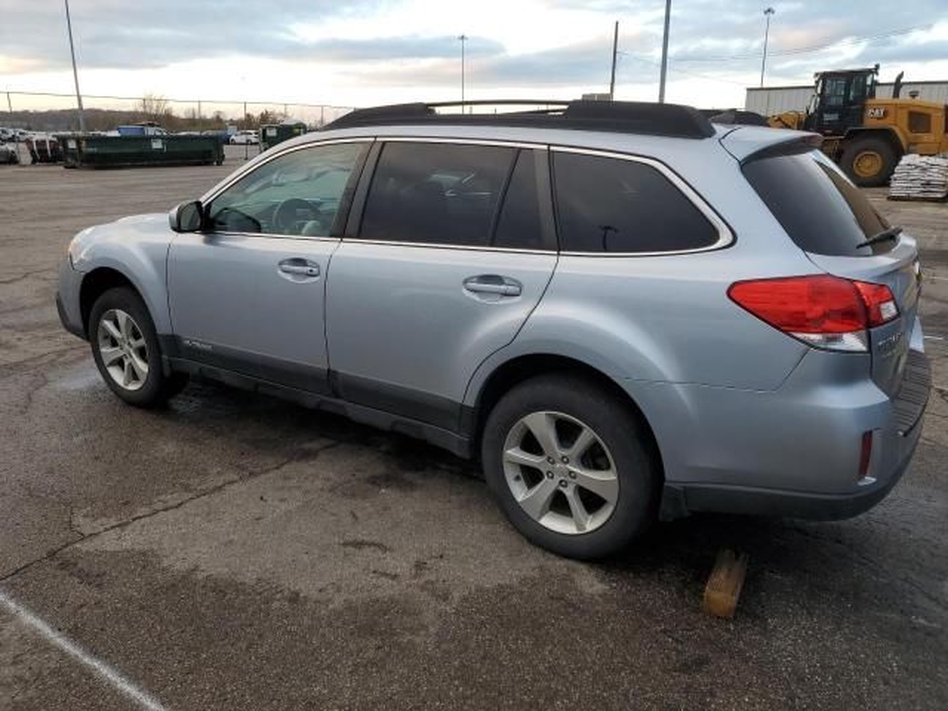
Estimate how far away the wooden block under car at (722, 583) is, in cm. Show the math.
Edges: (734, 551), (714, 616)
Real size ≈ 25.0 cm
Size in pixels = √((734 - 714)² + (616 - 551)²) = 68 px
Focal length ≈ 780 px
Depth = focal length × real size / size in pixels = 780 × 25.0 / 68 = 286.8 cm
